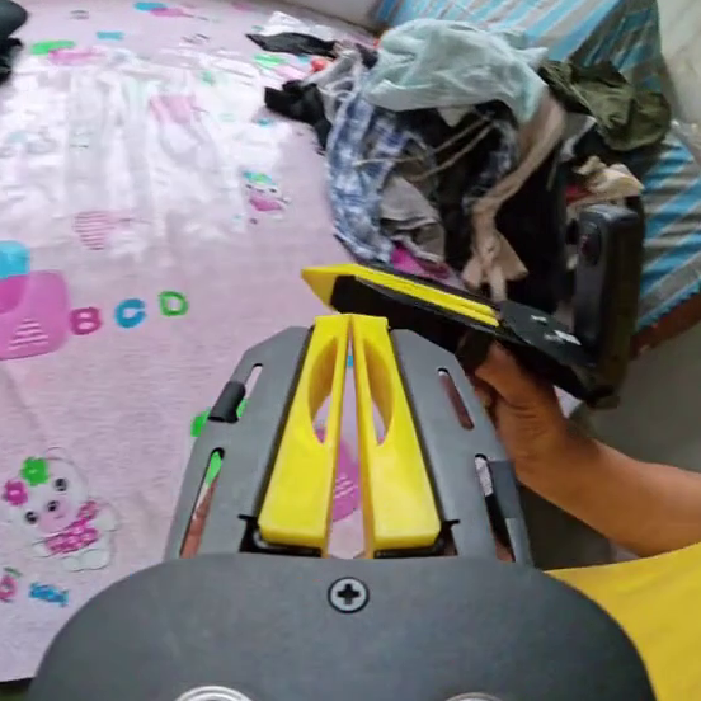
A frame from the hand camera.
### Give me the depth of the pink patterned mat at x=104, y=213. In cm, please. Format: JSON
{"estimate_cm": 52.7}

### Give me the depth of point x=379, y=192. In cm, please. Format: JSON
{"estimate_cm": 83.6}

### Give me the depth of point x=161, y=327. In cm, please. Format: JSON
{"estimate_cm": 48.9}

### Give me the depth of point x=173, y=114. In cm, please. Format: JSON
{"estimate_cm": 72.5}

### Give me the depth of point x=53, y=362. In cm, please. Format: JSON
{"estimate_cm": 39.8}

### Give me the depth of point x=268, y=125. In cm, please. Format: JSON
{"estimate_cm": 87.5}

